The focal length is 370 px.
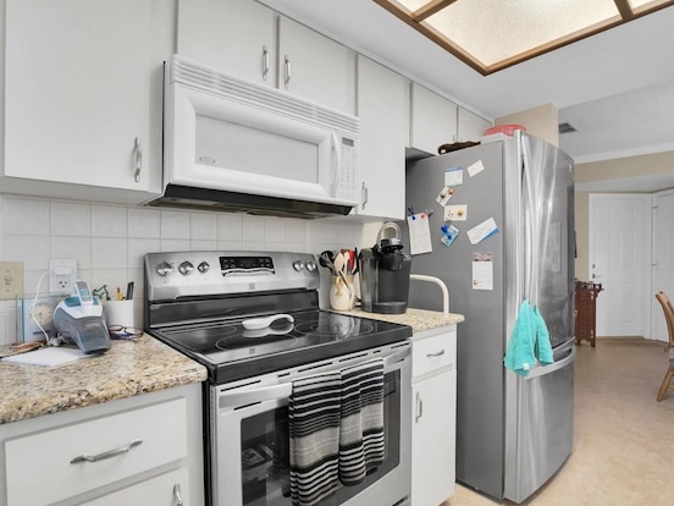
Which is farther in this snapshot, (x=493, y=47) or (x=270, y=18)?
(x=493, y=47)

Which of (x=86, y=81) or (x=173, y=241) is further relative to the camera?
(x=173, y=241)

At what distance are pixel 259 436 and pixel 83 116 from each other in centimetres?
105

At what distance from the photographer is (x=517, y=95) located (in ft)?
7.88

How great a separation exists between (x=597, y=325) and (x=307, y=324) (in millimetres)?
5477

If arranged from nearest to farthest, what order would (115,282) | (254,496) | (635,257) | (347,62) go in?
(254,496), (115,282), (347,62), (635,257)

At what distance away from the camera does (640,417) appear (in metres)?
2.70

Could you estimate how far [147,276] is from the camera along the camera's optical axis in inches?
55.0

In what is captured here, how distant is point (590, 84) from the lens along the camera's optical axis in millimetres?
2247

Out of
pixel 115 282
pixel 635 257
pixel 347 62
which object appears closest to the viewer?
pixel 115 282

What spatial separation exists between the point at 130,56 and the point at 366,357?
4.06 ft

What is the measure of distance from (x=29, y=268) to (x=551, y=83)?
2773 millimetres

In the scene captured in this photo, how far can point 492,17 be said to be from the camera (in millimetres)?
1684

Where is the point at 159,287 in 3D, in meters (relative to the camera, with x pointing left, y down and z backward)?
(0.66, 0.13, -1.39)

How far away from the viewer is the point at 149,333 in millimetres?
1376

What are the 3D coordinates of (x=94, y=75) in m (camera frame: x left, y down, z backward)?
(0.71, -0.52, -1.09)

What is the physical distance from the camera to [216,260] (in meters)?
1.56

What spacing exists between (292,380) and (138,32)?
3.85 ft

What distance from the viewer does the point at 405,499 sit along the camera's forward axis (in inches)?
58.4

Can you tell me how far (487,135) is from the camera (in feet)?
6.39

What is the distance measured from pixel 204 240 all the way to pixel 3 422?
3.21ft

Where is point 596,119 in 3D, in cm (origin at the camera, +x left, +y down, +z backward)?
(-253, -130, -348)
